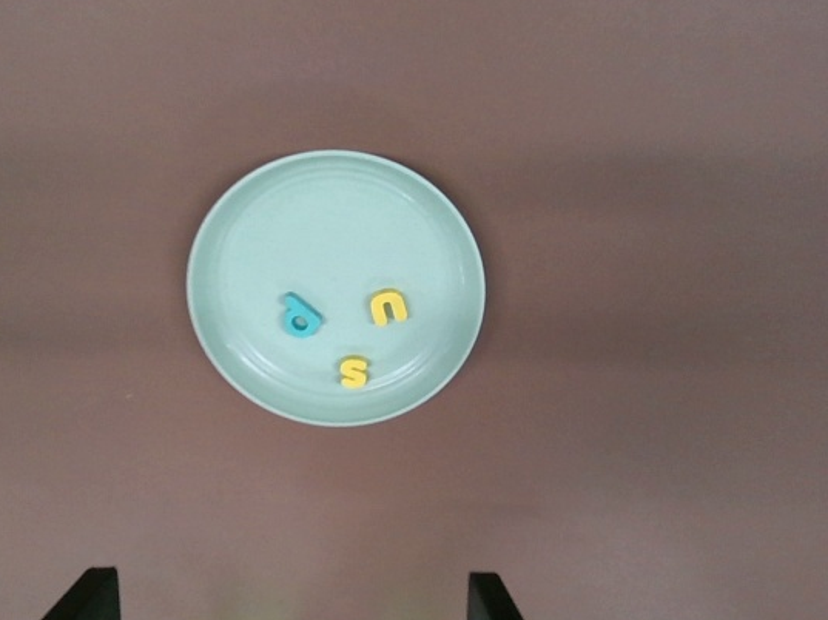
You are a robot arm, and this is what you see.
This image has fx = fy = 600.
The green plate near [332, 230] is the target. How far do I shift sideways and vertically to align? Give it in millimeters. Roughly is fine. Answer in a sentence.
Slide 9 mm to the right and 123 mm up.
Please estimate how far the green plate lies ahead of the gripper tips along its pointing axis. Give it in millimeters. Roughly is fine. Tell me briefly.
Looks like 249 mm.
